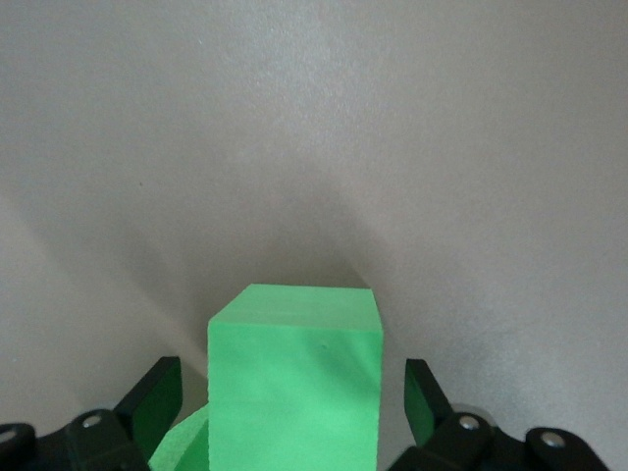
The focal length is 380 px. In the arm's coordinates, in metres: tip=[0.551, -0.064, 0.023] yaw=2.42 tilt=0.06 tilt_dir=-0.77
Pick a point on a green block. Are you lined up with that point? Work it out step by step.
Green block: pixel (294, 378)
Where the gripper would land: (293, 383)
Error right in the picture ≈ 0.005 m
Error up in the picture ≈ 0.018 m
Picture right, in the arm's axes = (cos(yaw), sin(yaw)) = (cos(2.42), sin(2.42)) = (-0.751, 0.661)
Picture up, in the arm's axes = (-sin(yaw), cos(yaw)) = (-0.661, -0.751)
Move = error right × picture right + error up × picture up = 0.005 × (-0.751, 0.661) + 0.018 × (-0.661, -0.751) = (-0.016, -0.010) m
Target = tip + move = (0.551, -0.064) + (-0.016, -0.010) = (0.535, -0.074) m
Length of the move = √((-0.016)² + (-0.010)²) = 0.019 m
Lined up (within 0.02 m)? 0.019 < 0.02, so yes
